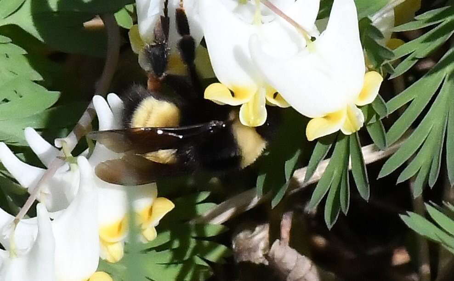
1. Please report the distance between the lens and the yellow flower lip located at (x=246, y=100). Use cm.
11.7 centimeters.
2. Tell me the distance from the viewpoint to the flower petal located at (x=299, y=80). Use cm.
11.6 centimeters.
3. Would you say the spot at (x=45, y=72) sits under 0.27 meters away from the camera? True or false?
True.
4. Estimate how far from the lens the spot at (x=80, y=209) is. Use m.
0.120 meters.
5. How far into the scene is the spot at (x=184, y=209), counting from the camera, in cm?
14.8 centimeters.
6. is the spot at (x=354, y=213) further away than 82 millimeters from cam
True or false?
True.
